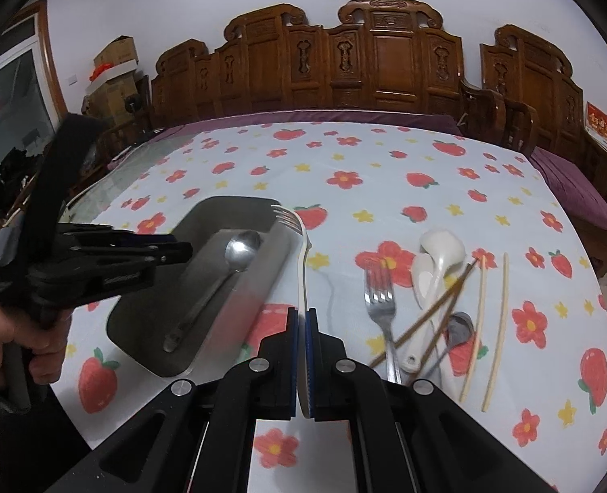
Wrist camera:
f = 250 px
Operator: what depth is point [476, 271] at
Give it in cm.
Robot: 22.8 centimeters
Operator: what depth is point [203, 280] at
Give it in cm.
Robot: 26.7 centimeters
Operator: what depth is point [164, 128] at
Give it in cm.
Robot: 157.3 centimeters
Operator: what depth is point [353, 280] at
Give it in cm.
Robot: 24.5 centimeters
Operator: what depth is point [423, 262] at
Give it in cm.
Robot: 22.7 centimeters
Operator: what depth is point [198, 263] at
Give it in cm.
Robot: 28.9 centimeters
